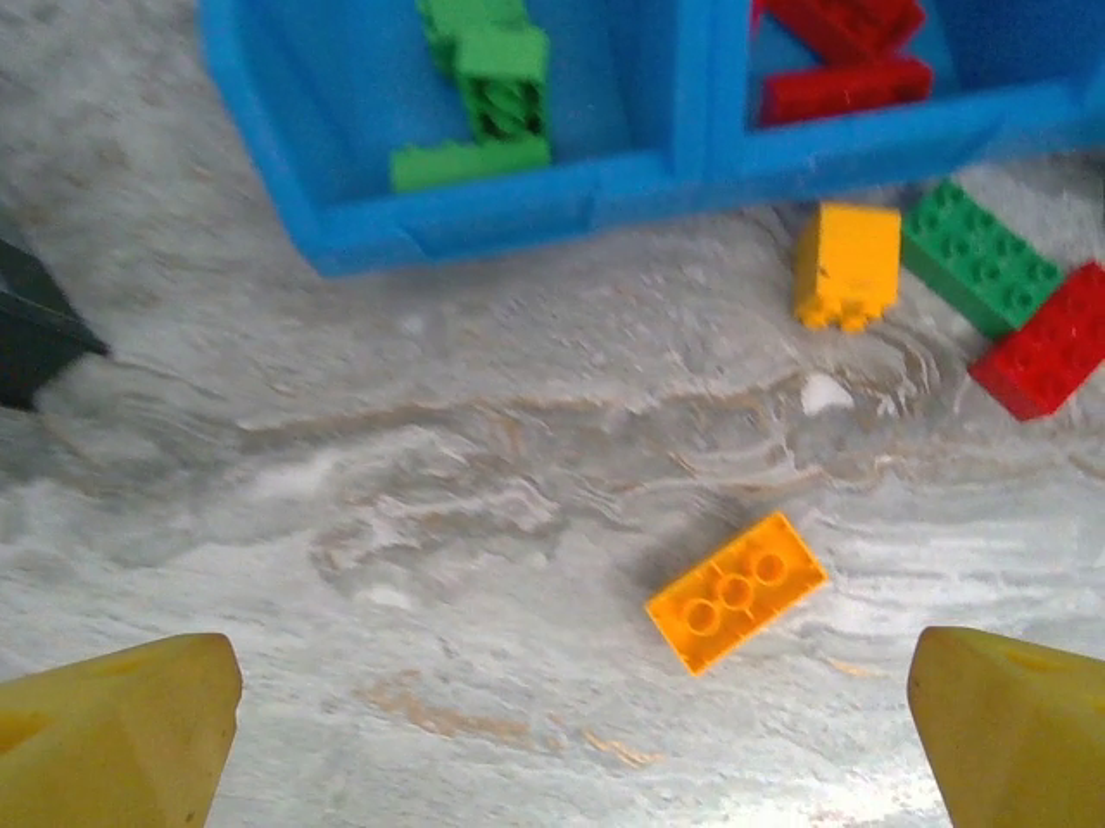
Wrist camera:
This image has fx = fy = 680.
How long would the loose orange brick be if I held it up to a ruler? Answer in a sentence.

The maximum extent of the loose orange brick is roughly 0.064 metres.

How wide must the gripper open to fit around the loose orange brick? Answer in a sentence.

The width across the loose orange brick works out to 0.033 metres.

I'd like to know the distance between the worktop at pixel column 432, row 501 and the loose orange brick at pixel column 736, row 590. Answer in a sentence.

The worktop and the loose orange brick are 0.128 metres apart.

